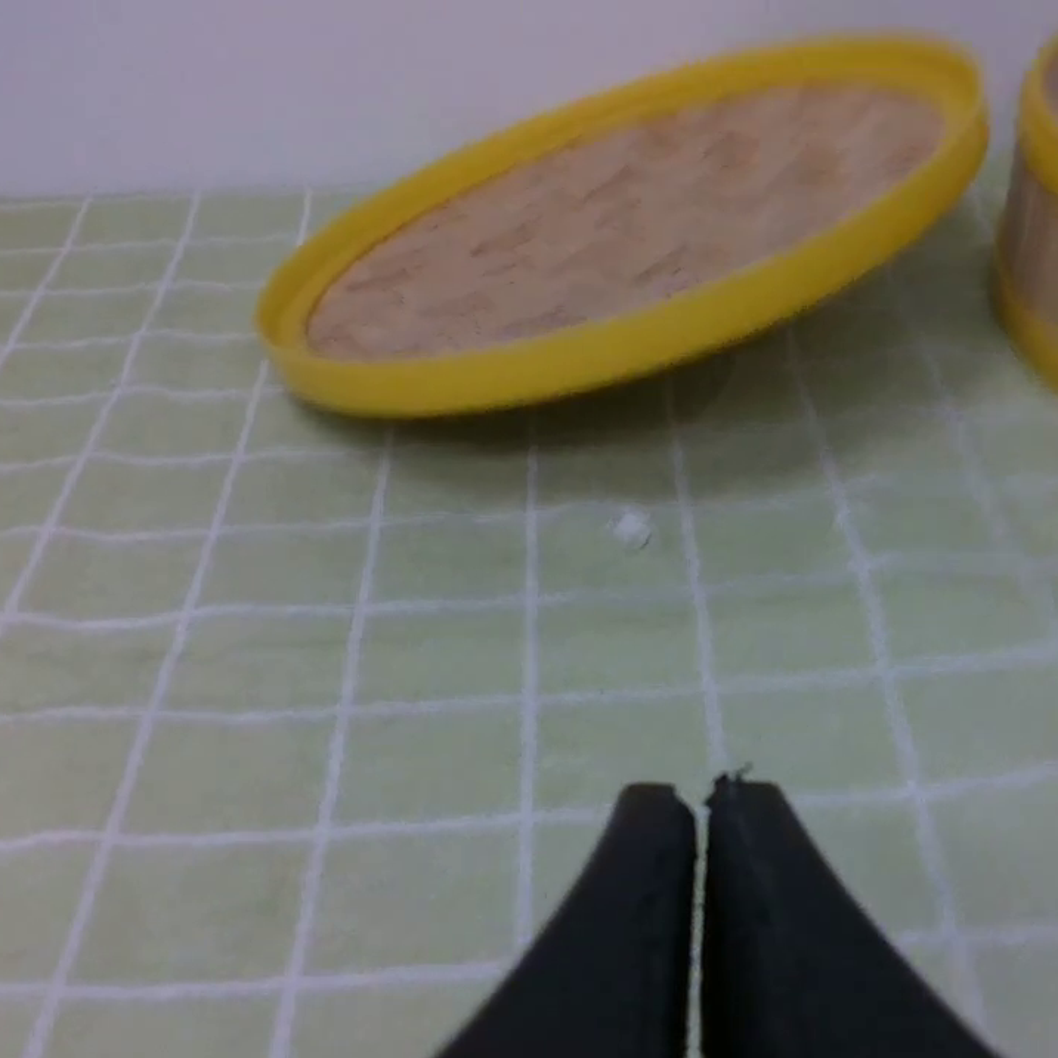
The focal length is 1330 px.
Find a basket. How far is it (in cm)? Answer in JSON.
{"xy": [622, 234], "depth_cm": 51.0}
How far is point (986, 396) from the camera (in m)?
0.460
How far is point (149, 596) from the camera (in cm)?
37.9
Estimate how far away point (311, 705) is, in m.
0.347
